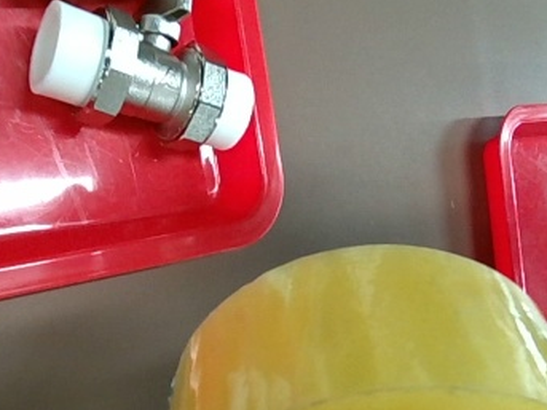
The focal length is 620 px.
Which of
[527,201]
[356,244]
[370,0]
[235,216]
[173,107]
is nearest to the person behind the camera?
[173,107]

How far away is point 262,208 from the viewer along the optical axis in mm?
340

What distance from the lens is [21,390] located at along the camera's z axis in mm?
274

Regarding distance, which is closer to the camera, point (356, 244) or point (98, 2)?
point (98, 2)

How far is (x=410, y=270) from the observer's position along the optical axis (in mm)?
139

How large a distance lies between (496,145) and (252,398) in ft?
1.400

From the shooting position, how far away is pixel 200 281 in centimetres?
34.1

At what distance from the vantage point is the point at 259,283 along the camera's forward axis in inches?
5.93

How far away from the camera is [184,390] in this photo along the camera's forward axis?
14.3cm

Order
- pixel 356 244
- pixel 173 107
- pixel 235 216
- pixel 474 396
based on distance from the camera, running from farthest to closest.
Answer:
pixel 356 244
pixel 235 216
pixel 173 107
pixel 474 396

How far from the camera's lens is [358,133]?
43.2cm

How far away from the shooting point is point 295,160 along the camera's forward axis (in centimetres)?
39.5

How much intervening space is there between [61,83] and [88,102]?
1.6cm

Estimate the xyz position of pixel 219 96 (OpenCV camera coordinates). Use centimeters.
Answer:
(-2.6, -5.1, 30.0)

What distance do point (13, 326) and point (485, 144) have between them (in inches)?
15.36

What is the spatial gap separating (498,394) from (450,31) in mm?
444

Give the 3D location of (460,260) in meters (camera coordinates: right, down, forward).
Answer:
(0.043, 0.013, 0.146)

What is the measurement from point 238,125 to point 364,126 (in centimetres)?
14.8

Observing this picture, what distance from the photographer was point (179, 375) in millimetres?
154

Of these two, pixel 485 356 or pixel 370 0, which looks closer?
pixel 485 356

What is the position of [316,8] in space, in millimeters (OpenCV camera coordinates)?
(27, -125, 416)

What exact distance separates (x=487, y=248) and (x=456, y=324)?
422mm
